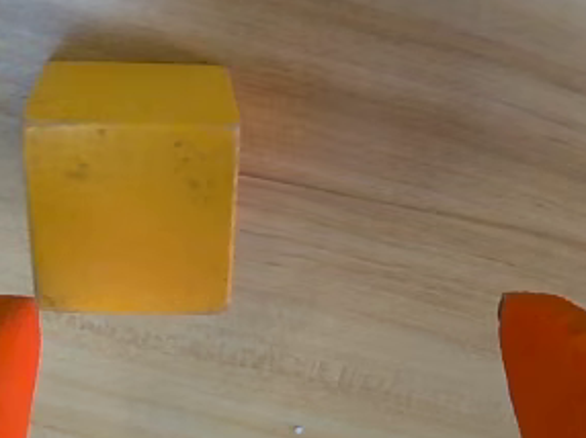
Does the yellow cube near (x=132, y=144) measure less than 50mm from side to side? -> yes
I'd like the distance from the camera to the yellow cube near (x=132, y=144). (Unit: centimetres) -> 14.3cm
